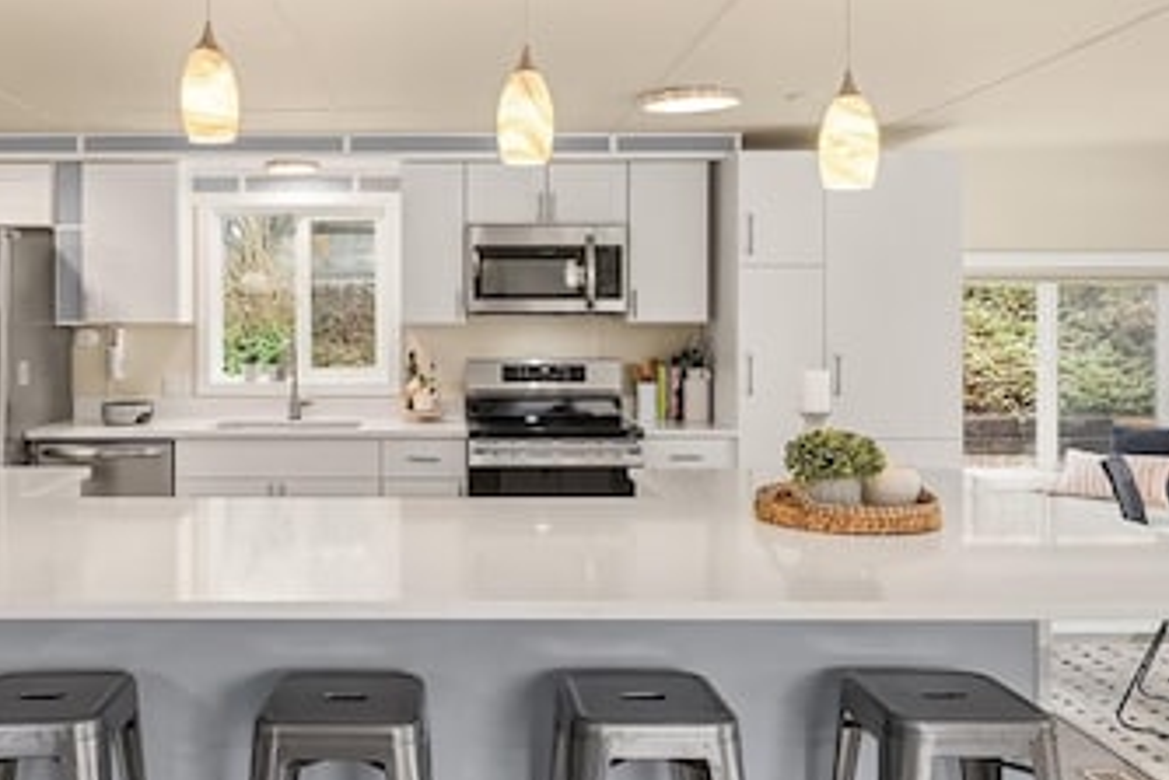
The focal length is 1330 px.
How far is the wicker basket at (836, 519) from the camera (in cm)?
272.5
